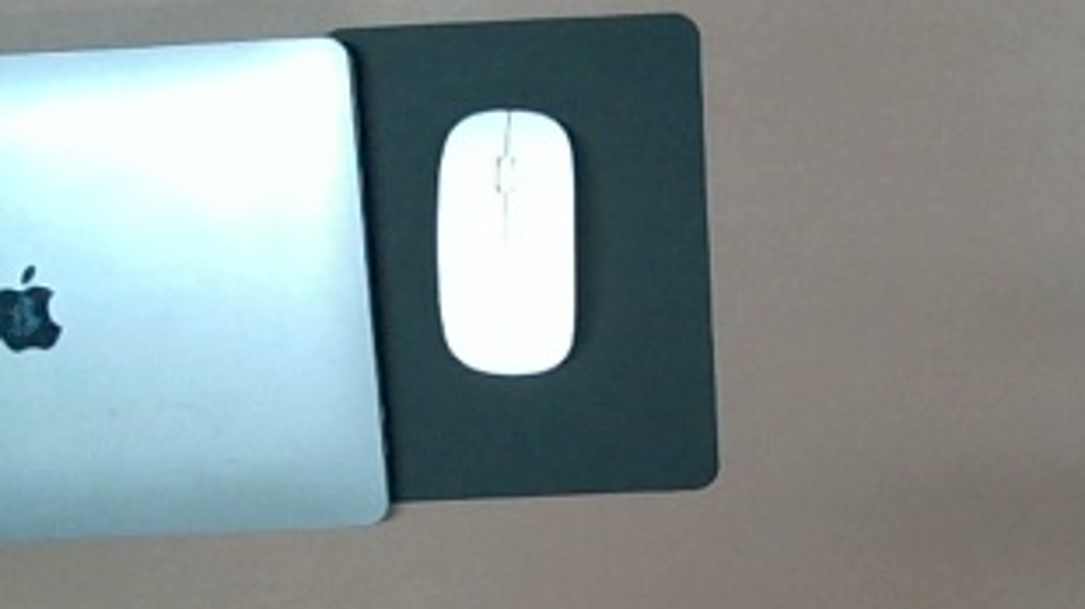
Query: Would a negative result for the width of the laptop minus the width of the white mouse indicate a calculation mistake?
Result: Yes.
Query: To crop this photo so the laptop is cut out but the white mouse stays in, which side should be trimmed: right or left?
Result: Left.
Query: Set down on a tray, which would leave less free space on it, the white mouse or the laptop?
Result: The laptop.
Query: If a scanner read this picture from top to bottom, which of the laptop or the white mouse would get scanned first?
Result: The white mouse.
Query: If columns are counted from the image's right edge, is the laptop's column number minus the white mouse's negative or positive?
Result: Positive.
